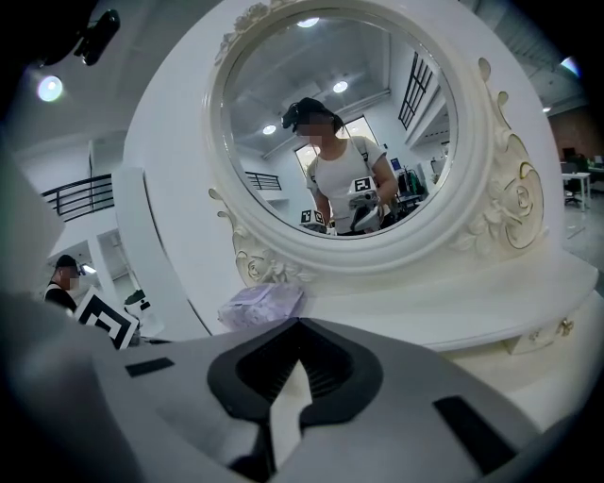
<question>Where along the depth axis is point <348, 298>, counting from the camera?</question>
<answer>249 millimetres.</answer>
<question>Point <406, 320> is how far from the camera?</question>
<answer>Depth: 149 millimetres.</answer>
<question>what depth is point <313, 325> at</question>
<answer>It's about 89 millimetres away.</answer>
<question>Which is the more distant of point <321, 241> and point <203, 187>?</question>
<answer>Point <203, 187> is more distant.</answer>
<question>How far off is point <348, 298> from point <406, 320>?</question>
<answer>~111 millimetres</answer>
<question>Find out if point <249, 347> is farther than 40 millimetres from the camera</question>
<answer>yes</answer>
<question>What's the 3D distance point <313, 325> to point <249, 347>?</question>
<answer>Around 44 millimetres, point to point.</answer>
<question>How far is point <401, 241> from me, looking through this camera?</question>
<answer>That's 175 millimetres.</answer>
